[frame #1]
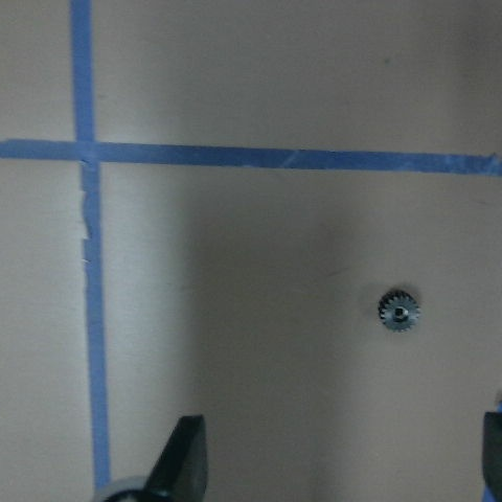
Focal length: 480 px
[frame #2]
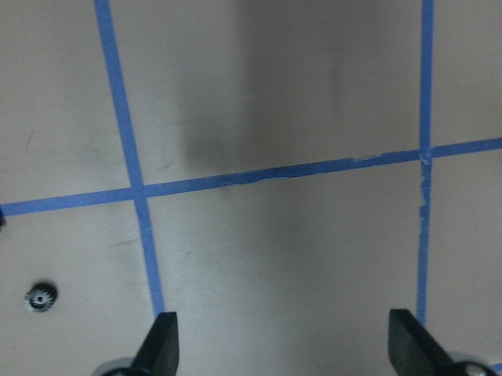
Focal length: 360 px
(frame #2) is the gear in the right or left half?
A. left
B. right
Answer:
A. left
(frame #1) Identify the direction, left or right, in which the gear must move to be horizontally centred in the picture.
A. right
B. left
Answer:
B. left
